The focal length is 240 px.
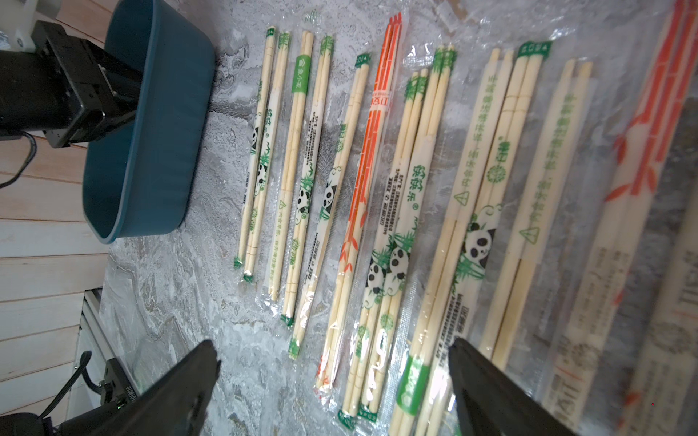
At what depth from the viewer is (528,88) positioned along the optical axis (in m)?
0.113

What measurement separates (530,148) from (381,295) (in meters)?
0.103

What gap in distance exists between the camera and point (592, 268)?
0.097 m

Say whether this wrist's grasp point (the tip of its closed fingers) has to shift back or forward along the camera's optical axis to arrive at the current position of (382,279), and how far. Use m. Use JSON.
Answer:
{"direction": "forward", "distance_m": 0.050}

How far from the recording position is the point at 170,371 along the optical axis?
0.072 meters

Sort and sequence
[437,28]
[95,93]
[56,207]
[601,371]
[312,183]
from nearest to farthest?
[601,371], [437,28], [312,183], [95,93], [56,207]

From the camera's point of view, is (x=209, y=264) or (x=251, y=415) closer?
(x=251, y=415)

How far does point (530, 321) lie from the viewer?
0.359ft

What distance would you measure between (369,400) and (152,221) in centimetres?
25.9

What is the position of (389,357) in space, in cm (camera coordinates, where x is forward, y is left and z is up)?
(14.4, -3.1, -7.8)

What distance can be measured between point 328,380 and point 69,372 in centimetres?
70.1

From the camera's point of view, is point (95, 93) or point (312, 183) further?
point (95, 93)

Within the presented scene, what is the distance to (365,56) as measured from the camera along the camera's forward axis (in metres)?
0.165

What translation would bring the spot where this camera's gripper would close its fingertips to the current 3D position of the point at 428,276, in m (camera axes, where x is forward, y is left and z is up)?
(0.040, -0.050, 0.019)

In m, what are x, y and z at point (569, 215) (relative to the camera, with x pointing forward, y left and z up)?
(0.105, -0.100, 0.000)

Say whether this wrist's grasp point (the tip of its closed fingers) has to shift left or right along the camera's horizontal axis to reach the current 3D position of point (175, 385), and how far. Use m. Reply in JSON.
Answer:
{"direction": "left", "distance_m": 0.045}

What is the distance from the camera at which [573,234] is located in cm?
10.4

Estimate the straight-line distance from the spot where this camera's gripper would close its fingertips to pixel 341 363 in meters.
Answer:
0.078

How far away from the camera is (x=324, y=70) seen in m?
0.183

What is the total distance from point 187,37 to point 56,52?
9.8 cm

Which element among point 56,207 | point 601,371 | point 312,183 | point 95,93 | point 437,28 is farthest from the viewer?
point 56,207

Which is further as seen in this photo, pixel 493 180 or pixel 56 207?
pixel 56 207

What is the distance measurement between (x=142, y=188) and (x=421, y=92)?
0.258 m

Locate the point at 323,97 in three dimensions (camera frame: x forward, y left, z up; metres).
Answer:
(0.183, 0.011, 0.082)

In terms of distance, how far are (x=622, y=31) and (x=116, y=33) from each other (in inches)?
18.05

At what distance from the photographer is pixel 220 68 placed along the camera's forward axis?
0.883 ft

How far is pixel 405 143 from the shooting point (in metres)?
0.144
